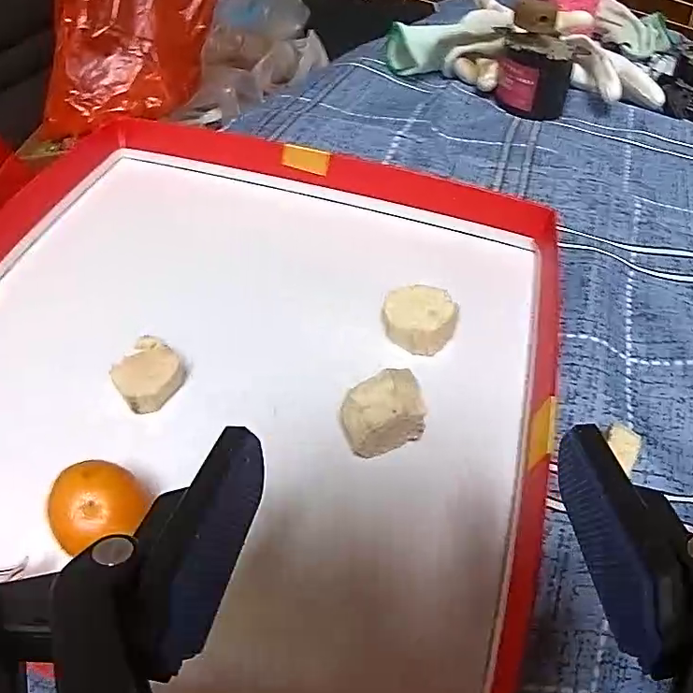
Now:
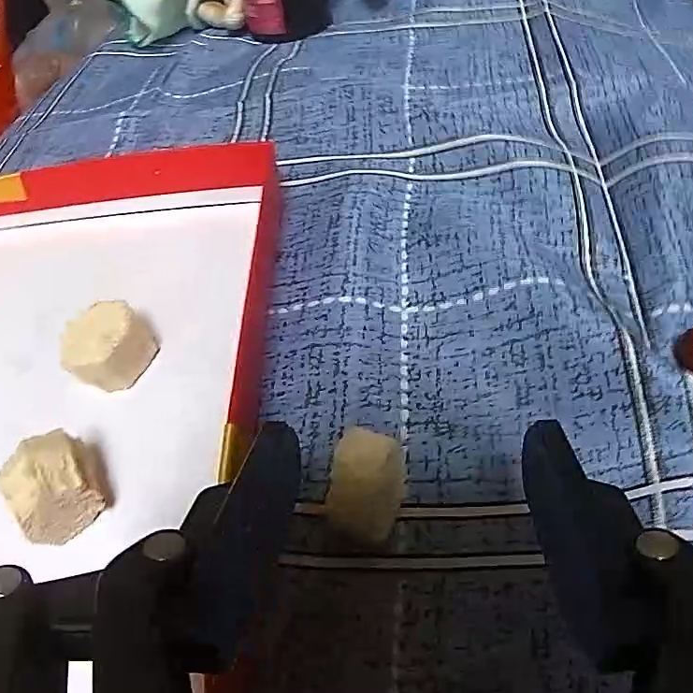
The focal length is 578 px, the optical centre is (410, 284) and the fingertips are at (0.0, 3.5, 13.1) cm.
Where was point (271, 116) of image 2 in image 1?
[528, 182]
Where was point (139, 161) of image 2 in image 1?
[440, 185]
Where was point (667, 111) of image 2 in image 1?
out of view
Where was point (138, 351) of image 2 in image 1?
[449, 331]
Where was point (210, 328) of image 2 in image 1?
[501, 332]
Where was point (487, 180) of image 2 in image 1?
[684, 285]
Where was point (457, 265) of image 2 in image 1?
[667, 338]
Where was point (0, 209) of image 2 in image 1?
[296, 175]
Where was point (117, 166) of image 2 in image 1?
[419, 181]
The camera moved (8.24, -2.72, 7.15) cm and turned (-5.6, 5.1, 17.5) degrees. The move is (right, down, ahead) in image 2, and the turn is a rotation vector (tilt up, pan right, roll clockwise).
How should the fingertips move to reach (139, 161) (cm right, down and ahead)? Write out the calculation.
Match in image 1: (440, 185)
Lens distortion: too large to triangulate
Depth ≈ 21.2 cm
Right of the camera ≈ -10.9 cm
Down from the camera ≈ -5.0 cm
Offset = (right, down, depth) - fingertips = (-10.9, -5.0, 21.2) - (0.0, 3.5, 13.1) = (-10.9, -8.5, 8.1) cm
Would the fingertips close on that exact spot? no
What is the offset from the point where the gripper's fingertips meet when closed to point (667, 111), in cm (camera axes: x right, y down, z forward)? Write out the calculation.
Match in image 1: out of view, so can't triangulate
Depth ≈ 24.2 cm
Right of the camera ≈ 12.0 cm
Down from the camera ≈ -8.0 cm
Offset = (right, down, depth) - fingertips = (12.0, -8.0, 24.2) - (0.0, 3.5, 13.1) = (12.0, -11.5, 11.1) cm
Would the fingertips close on that exact spot? no
